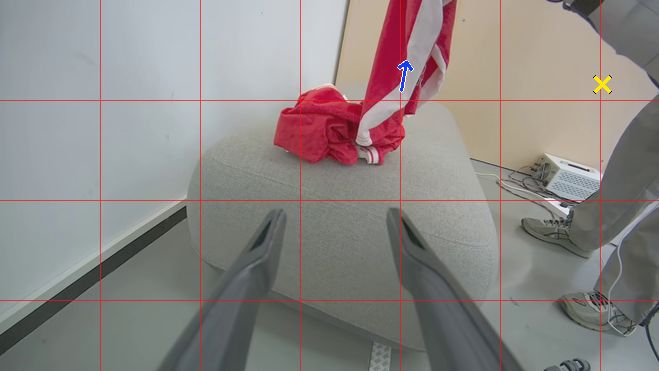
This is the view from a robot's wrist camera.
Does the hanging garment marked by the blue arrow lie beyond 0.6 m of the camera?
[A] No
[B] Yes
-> [A] No
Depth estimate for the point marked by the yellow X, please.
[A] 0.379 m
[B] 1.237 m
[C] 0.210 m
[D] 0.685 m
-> [B] 1.237 m
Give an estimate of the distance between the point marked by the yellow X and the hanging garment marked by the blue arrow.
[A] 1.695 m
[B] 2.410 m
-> [A] 1.695 m
